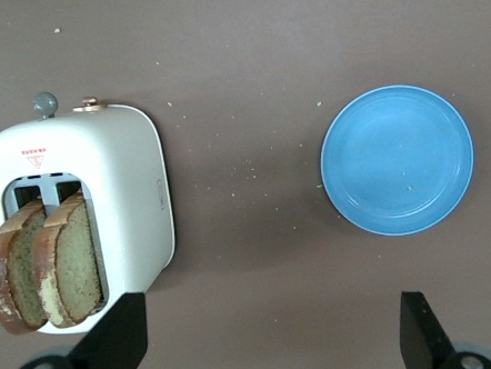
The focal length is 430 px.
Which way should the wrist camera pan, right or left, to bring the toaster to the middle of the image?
left
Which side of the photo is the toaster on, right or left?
left
